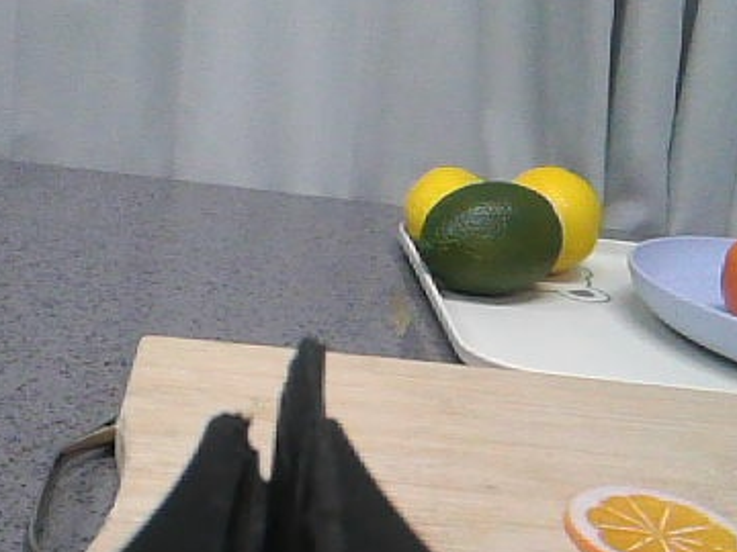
<question>The point at (27, 520) and the point at (381, 240): which is further from the camera?</question>
<answer>the point at (381, 240)</answer>
<question>What's the depth to the point at (389, 395) in m? A rough figure will do.</question>
<answer>around 0.40 m</answer>
<question>What's the camera's distance to the point at (25, 37) in m? A rough figure will do.</question>
<answer>around 0.71 m</answer>
